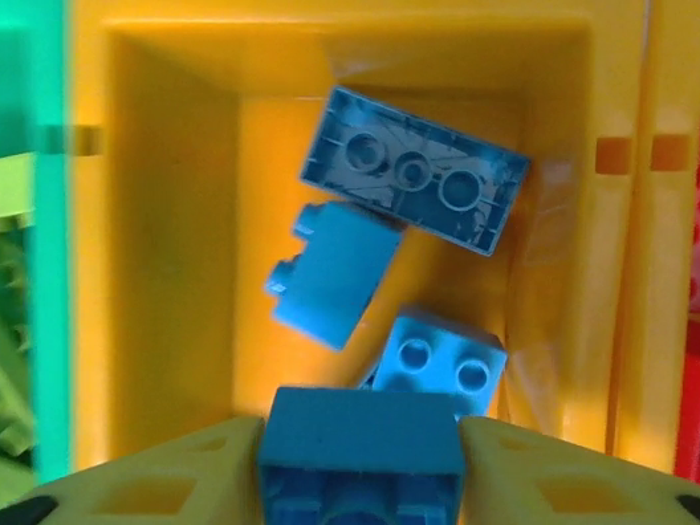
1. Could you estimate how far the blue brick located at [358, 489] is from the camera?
About 8.0 centimetres from the camera.
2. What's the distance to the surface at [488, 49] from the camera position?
Its depth is about 11.4 centimetres.
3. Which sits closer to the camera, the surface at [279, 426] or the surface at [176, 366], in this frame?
the surface at [279, 426]
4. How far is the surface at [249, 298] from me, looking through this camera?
That's 19.2 centimetres.
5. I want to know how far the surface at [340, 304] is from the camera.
That's 12.2 centimetres.
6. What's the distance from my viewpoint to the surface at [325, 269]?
Depth: 12.1 centimetres.
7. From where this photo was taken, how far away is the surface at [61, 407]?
It's 12.4 centimetres away.
